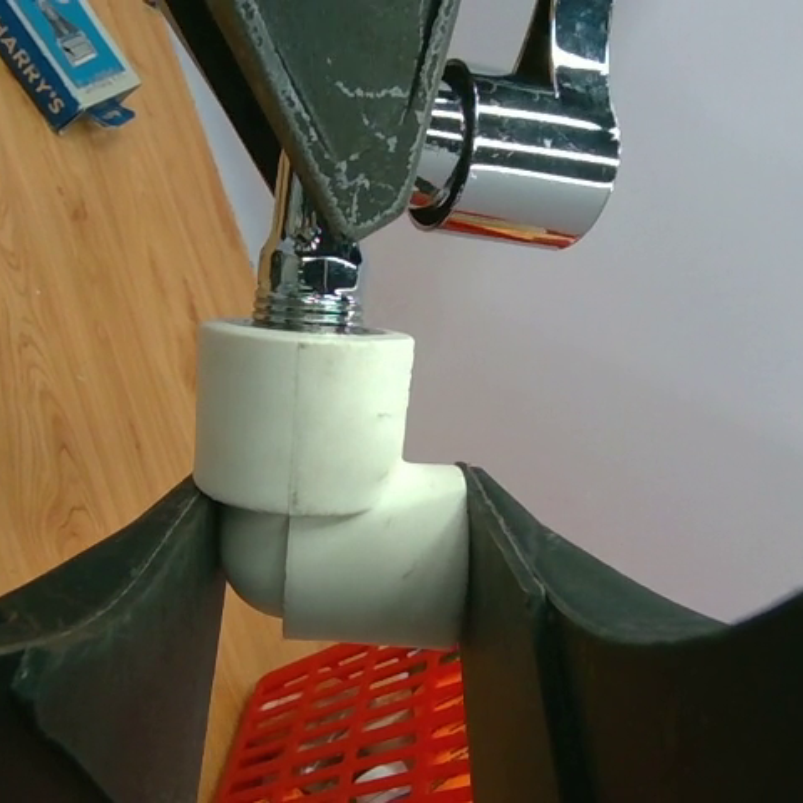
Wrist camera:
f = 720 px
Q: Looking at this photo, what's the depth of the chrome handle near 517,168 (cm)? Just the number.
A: 11.5
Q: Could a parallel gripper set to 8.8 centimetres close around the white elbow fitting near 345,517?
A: Yes
